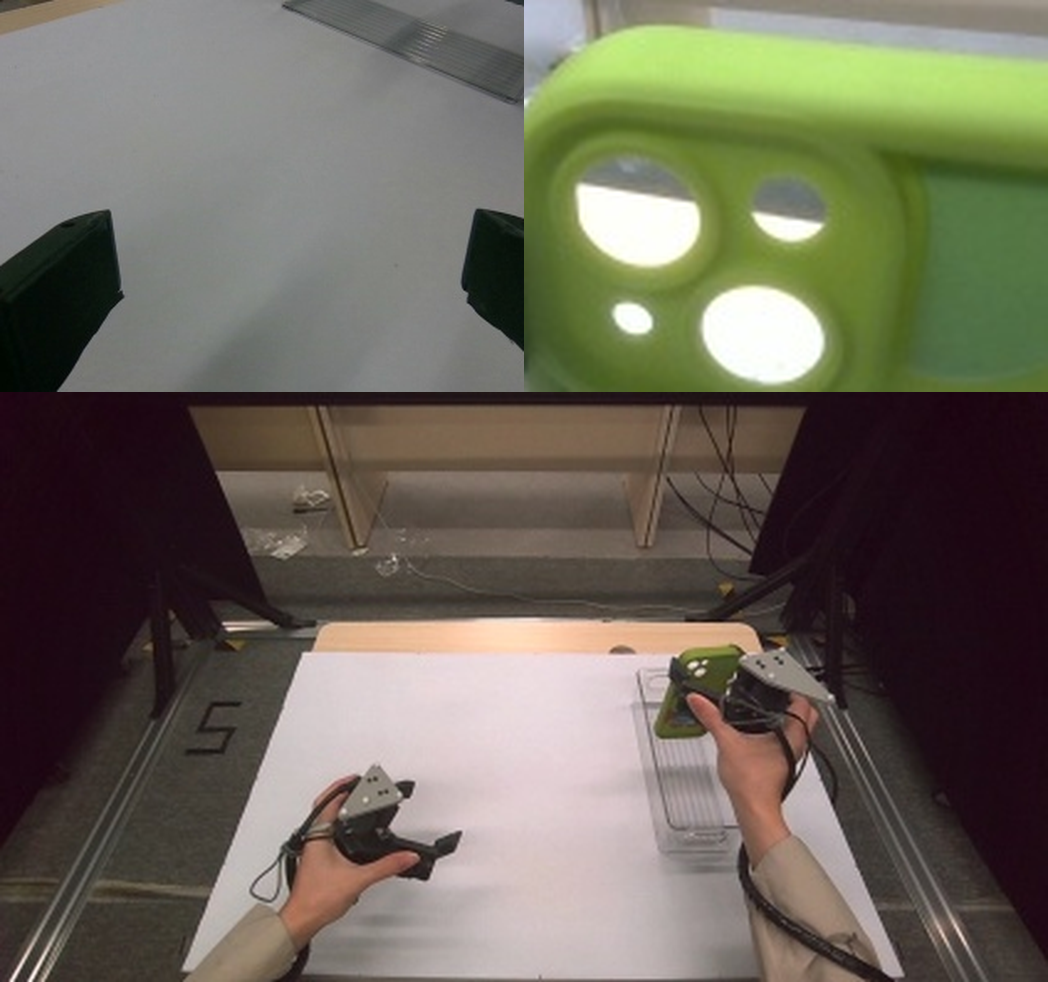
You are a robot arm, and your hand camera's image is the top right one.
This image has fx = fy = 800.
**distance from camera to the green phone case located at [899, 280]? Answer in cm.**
8.0 centimeters.

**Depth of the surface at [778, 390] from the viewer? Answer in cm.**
8.7 centimeters.

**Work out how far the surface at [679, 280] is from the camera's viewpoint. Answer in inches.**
3.3 inches.

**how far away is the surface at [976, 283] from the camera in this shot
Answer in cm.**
8.1 centimeters.

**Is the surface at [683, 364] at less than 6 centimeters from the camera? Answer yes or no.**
No.

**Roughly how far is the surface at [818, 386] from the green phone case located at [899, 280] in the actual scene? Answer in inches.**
0.6 inches.

